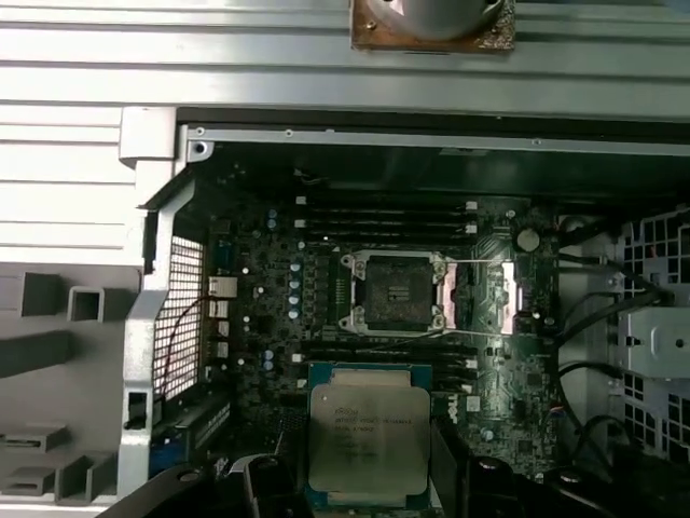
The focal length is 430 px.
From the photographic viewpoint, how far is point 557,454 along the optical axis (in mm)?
373

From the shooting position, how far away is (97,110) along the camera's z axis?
1.364 ft

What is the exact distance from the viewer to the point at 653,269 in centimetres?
34.8

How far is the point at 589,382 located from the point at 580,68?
30.0 centimetres

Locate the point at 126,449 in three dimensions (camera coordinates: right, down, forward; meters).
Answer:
(-0.116, 0.100, 0.227)

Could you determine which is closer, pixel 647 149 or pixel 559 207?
pixel 647 149

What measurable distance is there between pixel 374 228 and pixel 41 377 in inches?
13.27

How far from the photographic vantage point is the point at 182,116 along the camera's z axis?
0.237 meters

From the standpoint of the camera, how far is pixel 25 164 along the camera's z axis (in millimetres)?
413

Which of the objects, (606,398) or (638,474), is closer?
(638,474)

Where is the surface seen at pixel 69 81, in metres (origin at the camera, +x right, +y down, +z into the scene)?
(-0.270, -0.179, 0.417)

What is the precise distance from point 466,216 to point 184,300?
0.240 meters

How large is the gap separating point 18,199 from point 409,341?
39.7 centimetres

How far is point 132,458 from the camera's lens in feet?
0.743

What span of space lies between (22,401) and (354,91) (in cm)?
42.7

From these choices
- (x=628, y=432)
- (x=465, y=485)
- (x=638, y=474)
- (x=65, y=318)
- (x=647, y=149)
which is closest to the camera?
(x=465, y=485)

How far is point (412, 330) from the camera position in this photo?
1.233 feet

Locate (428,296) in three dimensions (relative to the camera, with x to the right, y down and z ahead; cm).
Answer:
(7.5, 2.9, 37.6)

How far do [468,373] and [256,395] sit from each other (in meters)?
0.185

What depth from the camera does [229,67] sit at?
41.7 cm

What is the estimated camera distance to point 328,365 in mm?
156

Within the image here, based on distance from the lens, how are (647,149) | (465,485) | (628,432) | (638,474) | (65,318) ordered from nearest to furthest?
(465,485) < (647,149) < (638,474) < (628,432) < (65,318)
